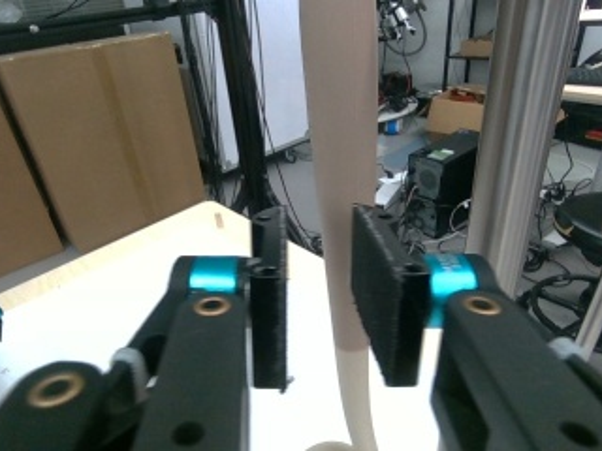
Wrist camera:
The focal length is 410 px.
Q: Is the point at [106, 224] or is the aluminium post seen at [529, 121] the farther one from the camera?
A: the point at [106, 224]
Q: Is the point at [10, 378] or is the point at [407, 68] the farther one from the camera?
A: the point at [407, 68]
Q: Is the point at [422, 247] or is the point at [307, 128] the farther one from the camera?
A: the point at [307, 128]
